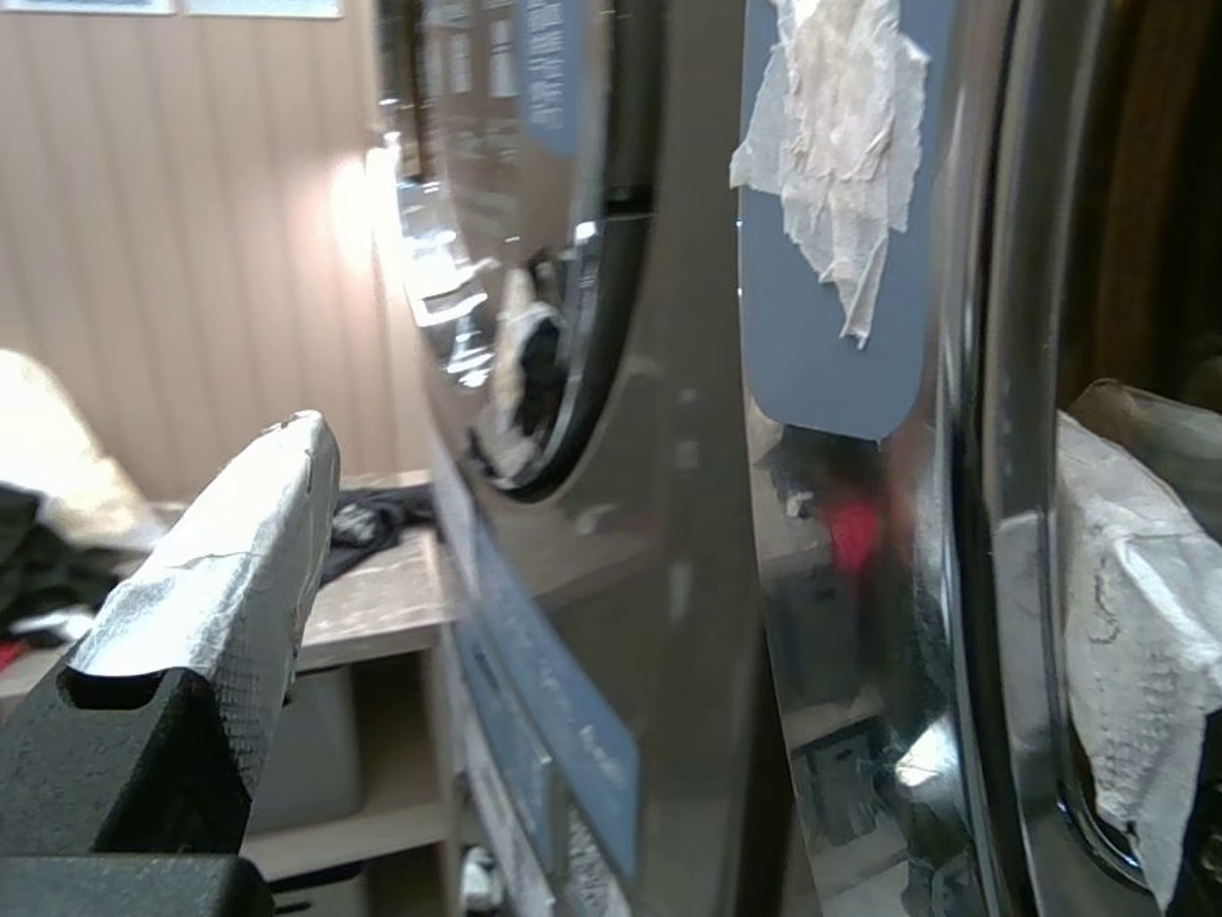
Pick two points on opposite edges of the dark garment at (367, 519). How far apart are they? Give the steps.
Actual size ≈ 9.8 cm
Edges: (351, 491), (384, 549)
Size in pixels = √((384 − 351)² + (549 − 491)²) = 67 px
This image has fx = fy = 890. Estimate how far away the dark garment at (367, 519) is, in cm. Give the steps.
Depth = focal length × actual size / size in pixels = 890 × 9.8 / 67 = 130.2 cm
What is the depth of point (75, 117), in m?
1.198
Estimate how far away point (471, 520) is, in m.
0.670
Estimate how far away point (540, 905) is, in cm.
64.4
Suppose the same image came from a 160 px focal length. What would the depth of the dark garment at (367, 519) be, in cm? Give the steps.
Depth = focal length × actual size / size in pixels = 160 × 9.8 / 67 = 23.4 cm
